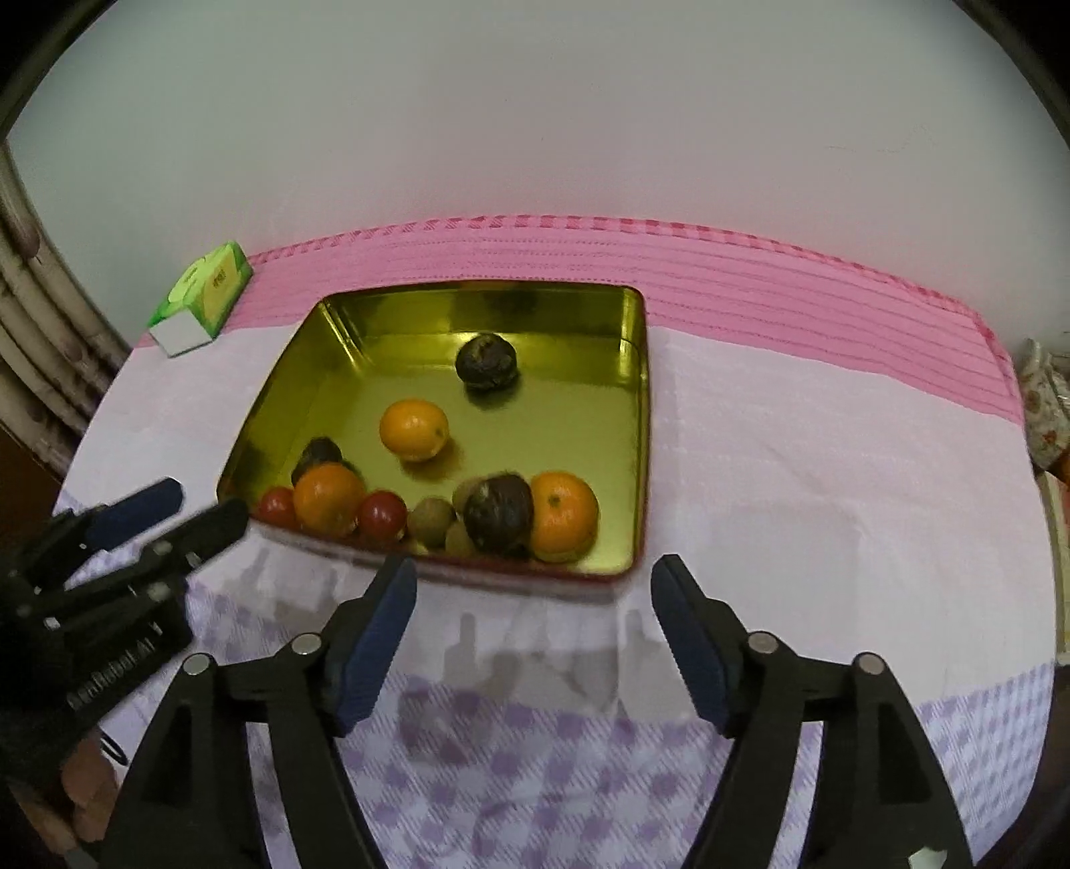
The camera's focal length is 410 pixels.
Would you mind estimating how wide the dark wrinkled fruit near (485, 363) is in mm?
39 millimetres
